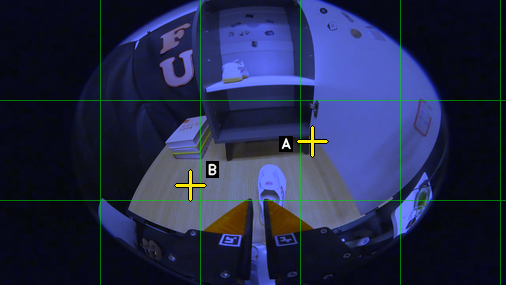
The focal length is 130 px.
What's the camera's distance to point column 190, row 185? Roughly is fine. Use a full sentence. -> The camera sees point column 190, row 185 at a depth of 15 inches.
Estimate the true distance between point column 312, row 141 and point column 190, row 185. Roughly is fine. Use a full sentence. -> The straight-line distance between point column 312, row 141 and point column 190, row 185 is 21 inches.
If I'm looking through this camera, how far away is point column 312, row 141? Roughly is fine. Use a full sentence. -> Point column 312, row 141 sits 22 inches from the camera.
